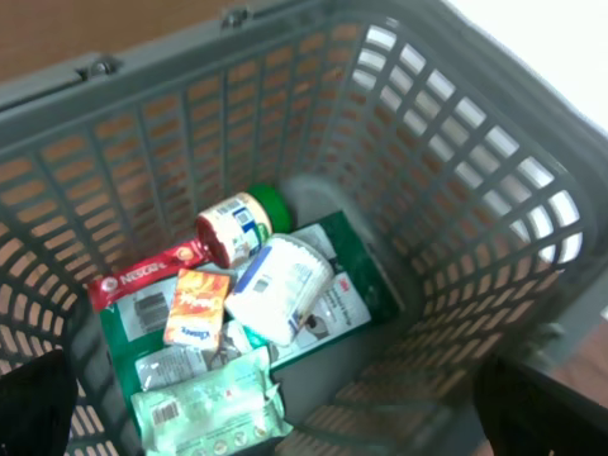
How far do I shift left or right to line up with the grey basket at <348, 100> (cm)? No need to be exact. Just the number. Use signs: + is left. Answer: -7
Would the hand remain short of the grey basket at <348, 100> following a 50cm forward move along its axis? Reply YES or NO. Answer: NO
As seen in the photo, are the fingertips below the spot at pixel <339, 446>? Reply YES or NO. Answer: NO
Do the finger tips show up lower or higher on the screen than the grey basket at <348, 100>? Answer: lower
